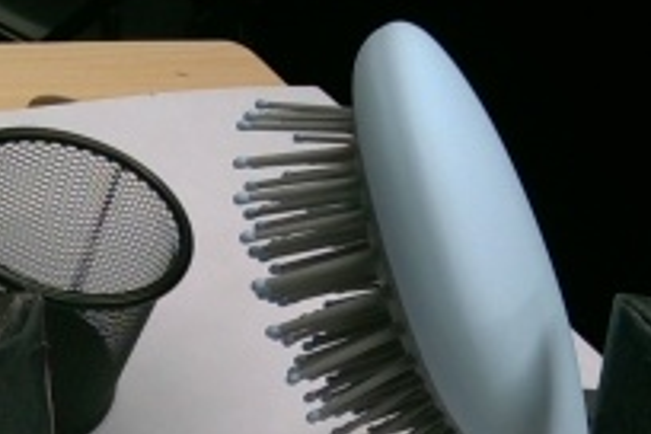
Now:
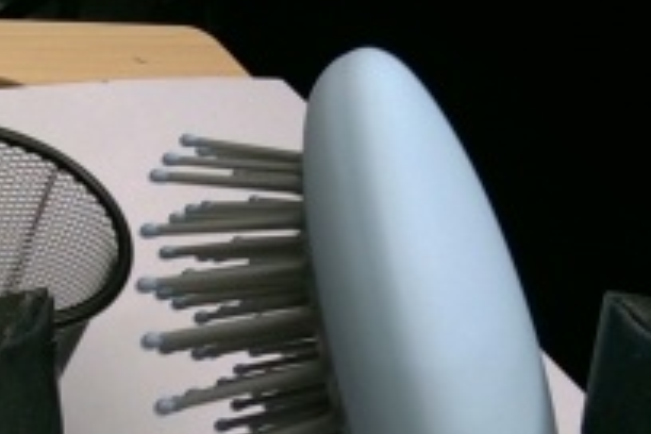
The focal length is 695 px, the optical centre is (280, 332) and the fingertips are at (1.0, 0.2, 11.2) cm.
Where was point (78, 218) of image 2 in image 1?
[140, 212]
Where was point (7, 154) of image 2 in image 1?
[77, 157]
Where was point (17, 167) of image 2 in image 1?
[85, 168]
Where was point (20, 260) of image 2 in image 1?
[91, 249]
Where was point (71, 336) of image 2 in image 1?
[141, 316]
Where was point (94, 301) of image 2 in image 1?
[162, 282]
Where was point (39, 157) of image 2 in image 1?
[105, 159]
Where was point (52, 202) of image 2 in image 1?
[117, 199]
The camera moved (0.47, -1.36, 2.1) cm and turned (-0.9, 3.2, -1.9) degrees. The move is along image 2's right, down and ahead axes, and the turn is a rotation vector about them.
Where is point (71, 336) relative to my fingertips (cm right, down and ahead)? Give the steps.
Same point in image 1: (141, 316)
Lens distortion: small
Corrected for the turn = (141, 316) rotated by (0.9, -3.2, 1.9) degrees = (101, 299)
Disparity in y = 299 - 336 = -37 px
Pixels from centre = 299 - 332 = -33 px
Depth = (focal length * move down - pixels from centre * move ahead) / disparity = (695 * (-1.36) - (-33) * 2.1) / (-37) = (-945.2 - (-69.3)) / (-37) = -875.9 / (-37) = 23.7 cm
Right of the camera = (x - centre x) * depth / focal length = (71 - 280) * 23.7 / 695 = -7.1 cm
Down from the camera = (y - centre y) * depth / focal length = (336 - 332) * 23.7 / 695 = 0.1 cm
From the fingertips = (right, down, depth) - fingertips = (-7.1, 0.1, 23.7) - (1.0, 0.2, 11.2) = (-8.1, -0.1, 12.5) cm
Between the fingers? no
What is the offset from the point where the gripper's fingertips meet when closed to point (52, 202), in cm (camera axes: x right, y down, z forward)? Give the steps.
Same point in image 1: (117, 199)
Lens distortion: small
Corrected for the turn = (117, 199) rotated by (0.9, -3.2, 1.9) degrees = (80, 180)
Disparity in x = 80 - 52 = 28 px
Pixels from centre = 80 - 280 = -200 px
Depth = (focal length * move right - pixels from centre * move ahead) / disparity = (695 * 0.47 - (-200) * 2.1) / 28 = (326.65 - (-420)) / 28 = 746.65 / 28 = 26.7 cm
Right of the camera = (x - centre x) * depth / focal length = (52 - 280) * 26.7 / 695 = -8.8 cm
Down from the camera = (y - centre y) * depth / focal length = (202 - 332) * 26.7 / 695 = -5.0 cm
From the fingertips = (right, down, depth) - fingertips = (-8.8, -5.0, 26.7) - (1.0, 0.2, 11.2) = (-9.8, -5.2, 15.5) cm
Between the fingers? no
